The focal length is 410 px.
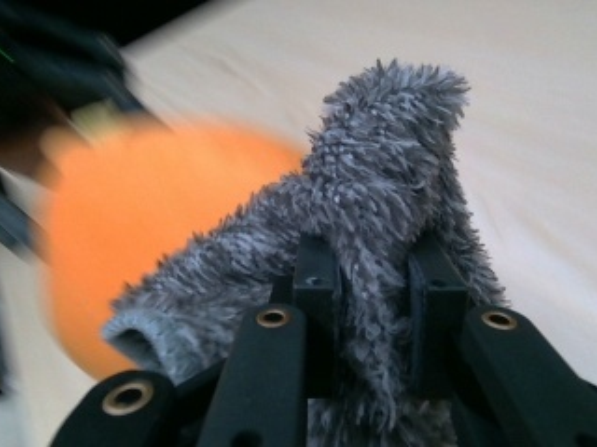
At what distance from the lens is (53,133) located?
0.240 metres

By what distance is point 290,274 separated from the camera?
92 millimetres

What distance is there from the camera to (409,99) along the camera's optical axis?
86mm

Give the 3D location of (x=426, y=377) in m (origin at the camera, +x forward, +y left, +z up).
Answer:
(0.075, -0.024, -0.029)

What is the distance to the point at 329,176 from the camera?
87 millimetres

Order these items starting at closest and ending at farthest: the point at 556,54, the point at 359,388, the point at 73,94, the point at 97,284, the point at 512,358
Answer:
the point at 512,358 → the point at 359,388 → the point at 97,284 → the point at 73,94 → the point at 556,54

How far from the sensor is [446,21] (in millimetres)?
366

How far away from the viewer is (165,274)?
9.8 centimetres

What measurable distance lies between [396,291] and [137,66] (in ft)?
1.704

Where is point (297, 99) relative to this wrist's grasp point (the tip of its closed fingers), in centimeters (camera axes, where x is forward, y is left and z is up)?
(23.3, 1.6, 11.2)

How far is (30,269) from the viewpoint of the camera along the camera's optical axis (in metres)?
0.290

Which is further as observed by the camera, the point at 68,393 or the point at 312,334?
the point at 68,393

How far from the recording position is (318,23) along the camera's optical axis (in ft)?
1.449

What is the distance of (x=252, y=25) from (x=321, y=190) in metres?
0.472

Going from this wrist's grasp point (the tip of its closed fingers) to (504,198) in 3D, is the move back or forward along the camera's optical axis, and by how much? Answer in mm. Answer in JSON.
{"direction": "forward", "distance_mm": 102}

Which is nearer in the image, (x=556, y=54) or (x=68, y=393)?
(x=68, y=393)

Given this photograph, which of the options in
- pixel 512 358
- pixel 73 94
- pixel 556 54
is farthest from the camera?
pixel 556 54

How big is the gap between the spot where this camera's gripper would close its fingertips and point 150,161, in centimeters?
8.3

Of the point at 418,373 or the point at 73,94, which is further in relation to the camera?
the point at 73,94

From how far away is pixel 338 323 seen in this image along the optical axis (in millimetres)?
78

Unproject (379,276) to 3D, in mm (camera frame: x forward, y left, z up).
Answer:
(80, -16, -11)

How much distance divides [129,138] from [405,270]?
119 millimetres

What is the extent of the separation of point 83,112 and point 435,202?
183 millimetres

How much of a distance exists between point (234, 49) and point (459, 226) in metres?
0.428

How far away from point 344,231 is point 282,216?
0.016m

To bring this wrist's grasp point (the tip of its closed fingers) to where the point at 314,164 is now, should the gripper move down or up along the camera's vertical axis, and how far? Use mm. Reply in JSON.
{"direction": "up", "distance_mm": 20}

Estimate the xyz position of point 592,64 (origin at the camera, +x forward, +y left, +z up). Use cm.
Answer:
(26.8, -20.4, 11.1)
